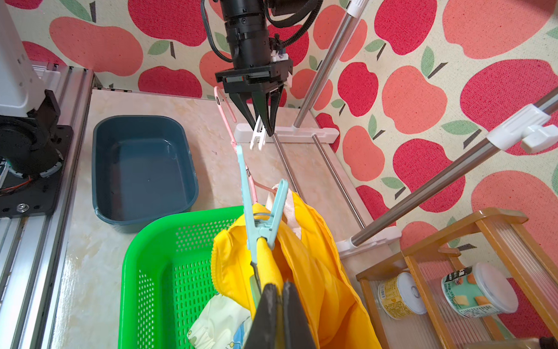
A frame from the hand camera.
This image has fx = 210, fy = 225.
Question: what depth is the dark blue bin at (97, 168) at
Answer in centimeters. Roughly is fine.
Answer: 38 centimeters

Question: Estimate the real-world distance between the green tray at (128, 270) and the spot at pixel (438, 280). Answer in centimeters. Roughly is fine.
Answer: 51 centimeters

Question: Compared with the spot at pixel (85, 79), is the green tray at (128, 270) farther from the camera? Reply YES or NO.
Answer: NO

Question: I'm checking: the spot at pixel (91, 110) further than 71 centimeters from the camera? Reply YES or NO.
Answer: NO

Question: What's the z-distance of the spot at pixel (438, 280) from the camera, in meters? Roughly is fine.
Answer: 0.40 meters

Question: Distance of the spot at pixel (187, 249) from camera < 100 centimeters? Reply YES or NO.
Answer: YES

